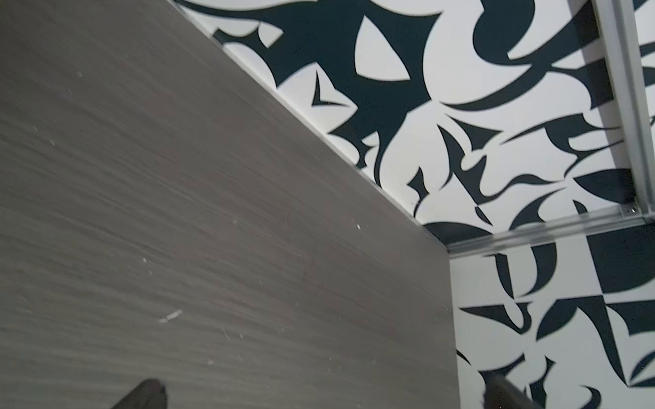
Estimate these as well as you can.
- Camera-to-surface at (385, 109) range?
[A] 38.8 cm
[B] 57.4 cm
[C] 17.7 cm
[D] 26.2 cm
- B
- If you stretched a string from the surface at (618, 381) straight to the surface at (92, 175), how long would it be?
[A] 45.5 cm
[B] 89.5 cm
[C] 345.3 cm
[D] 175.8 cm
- B
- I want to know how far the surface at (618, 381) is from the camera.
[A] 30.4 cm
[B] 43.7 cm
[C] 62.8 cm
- C
